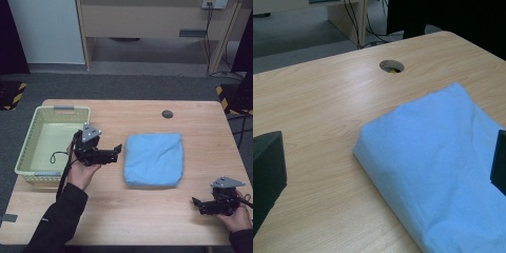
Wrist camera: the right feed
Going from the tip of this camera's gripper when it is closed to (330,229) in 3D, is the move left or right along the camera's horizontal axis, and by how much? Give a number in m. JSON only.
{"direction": "left", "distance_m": 0.051}

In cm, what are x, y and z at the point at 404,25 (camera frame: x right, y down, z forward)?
(16.3, -67.4, 154.3)

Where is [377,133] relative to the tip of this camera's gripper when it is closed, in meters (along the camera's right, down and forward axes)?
(-0.004, 0.000, 0.143)

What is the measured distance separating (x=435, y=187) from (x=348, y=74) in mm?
274

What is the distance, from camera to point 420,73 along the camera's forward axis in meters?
0.45

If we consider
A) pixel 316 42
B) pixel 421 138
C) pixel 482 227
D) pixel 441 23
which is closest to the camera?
pixel 482 227

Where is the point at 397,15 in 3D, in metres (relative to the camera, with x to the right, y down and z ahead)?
(0.116, -0.716, 1.480)

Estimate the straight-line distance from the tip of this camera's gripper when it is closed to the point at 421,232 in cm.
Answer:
12.9

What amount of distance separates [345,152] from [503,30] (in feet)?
3.75

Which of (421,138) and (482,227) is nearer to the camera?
(482,227)

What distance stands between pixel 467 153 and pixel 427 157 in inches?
2.21

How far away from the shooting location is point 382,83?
16.19 inches

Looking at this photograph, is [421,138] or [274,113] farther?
[274,113]

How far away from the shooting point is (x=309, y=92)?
369mm

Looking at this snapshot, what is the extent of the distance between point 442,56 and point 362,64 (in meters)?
0.18

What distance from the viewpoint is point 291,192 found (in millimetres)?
245

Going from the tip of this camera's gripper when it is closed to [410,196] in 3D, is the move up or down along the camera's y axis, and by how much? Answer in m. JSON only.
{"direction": "down", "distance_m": 0.058}

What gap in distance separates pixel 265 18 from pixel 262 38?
37.3 centimetres

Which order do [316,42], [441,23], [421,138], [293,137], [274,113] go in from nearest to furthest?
1. [421,138]
2. [293,137]
3. [274,113]
4. [441,23]
5. [316,42]

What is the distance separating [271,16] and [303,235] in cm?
222.7

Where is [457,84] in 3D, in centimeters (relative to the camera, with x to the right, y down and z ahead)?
(12.1, -6.5, 36.5)

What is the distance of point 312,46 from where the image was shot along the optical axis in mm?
1659

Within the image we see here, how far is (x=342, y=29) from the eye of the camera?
186.7 centimetres

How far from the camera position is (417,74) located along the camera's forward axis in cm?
44.7

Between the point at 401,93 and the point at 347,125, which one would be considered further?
the point at 401,93

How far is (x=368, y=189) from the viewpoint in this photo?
0.26 m

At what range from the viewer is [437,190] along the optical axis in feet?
0.73
